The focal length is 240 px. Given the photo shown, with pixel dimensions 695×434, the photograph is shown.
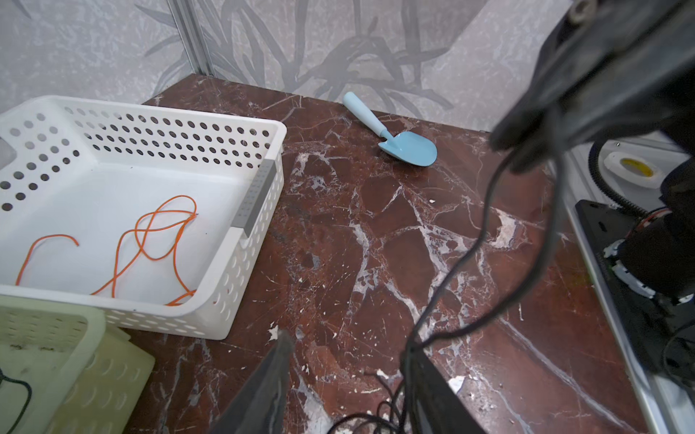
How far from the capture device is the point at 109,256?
252mm

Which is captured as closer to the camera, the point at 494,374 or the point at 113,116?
the point at 494,374

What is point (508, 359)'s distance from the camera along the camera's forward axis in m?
0.217

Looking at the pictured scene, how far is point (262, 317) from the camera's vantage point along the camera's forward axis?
0.228 m

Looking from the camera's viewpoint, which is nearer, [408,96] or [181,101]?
[181,101]

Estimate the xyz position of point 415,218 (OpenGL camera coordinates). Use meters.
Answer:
(0.088, -0.003, -0.312)

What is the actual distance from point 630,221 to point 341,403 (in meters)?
0.410

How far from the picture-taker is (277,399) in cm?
7.8

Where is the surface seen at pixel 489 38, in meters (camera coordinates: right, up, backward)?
(0.245, 0.285, -0.417)

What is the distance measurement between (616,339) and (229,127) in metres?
0.454

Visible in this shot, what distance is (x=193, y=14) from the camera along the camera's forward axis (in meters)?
0.510

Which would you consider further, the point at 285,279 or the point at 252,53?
the point at 252,53

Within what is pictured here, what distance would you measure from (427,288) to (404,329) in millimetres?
50

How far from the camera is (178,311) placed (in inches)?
5.73

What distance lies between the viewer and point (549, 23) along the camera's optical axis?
383 millimetres

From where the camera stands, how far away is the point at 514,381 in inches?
8.16

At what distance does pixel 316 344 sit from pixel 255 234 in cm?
11.4

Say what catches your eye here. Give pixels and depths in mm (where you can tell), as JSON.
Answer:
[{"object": "dark cable", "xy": [485, 226]}, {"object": "light blue toy shovel", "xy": [406, 150], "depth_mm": 384}, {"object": "white basket", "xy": [263, 150]}]
